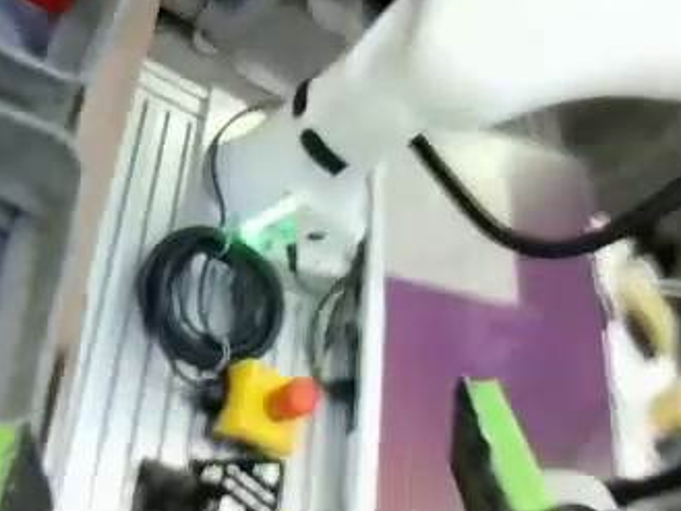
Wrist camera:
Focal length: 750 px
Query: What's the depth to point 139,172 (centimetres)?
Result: 78.3 centimetres.
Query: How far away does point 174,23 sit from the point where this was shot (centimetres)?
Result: 198.2 centimetres.
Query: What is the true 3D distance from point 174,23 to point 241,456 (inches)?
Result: 61.2 inches.
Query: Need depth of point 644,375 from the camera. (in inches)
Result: 46.6 inches.
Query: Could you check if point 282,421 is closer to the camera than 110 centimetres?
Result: Yes.
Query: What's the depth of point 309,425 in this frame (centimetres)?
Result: 80.8 centimetres.
